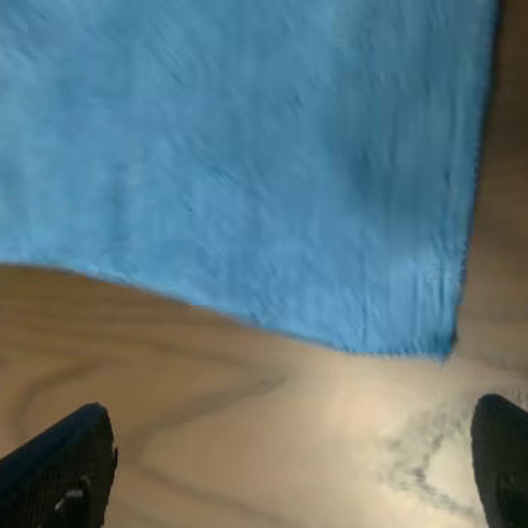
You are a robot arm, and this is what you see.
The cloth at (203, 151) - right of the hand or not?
No.
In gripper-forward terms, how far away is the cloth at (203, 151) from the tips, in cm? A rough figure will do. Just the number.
11
